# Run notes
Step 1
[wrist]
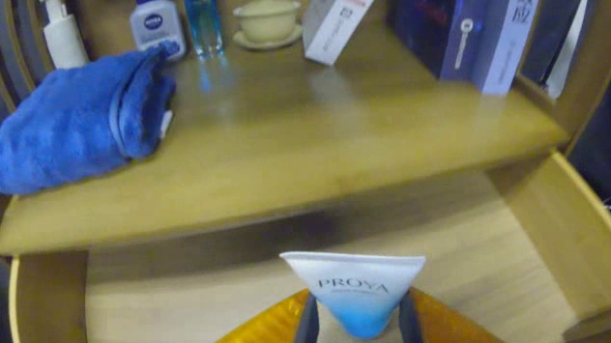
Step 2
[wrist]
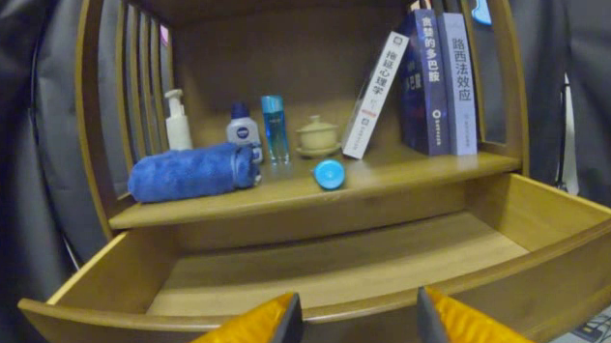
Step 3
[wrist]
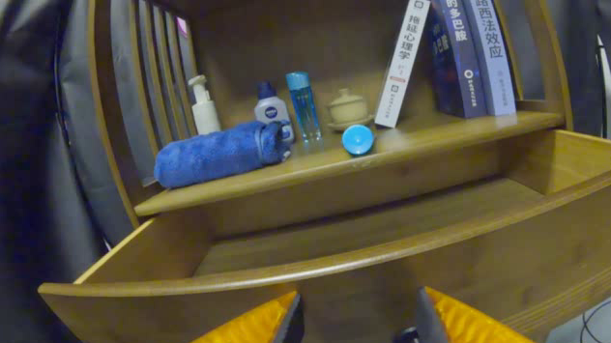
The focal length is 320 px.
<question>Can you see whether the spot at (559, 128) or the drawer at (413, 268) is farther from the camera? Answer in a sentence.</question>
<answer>That's the spot at (559, 128).</answer>
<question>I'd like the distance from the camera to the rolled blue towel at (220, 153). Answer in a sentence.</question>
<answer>It's about 14.6 inches away.</answer>
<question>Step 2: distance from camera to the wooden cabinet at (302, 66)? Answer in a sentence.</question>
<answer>It's about 25.1 inches away.</answer>
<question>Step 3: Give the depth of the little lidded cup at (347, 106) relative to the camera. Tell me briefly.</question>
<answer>Looks like 20.7 inches.</answer>
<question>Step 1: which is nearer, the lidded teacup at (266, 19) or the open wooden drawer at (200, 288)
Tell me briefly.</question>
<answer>Closer: the open wooden drawer</answer>
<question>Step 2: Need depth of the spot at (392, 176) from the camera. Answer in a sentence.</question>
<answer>The camera is 14.0 inches from the spot at (392, 176).</answer>
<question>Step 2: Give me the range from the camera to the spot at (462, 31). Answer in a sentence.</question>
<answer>It's roughly 15.0 inches from the lens.</answer>
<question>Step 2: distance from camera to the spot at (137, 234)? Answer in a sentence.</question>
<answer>Its depth is about 14.2 inches.</answer>
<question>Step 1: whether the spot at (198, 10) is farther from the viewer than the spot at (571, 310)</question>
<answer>Yes.</answer>
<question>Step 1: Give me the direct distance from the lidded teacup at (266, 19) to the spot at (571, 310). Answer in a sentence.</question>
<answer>I'd say 18.6 inches.</answer>
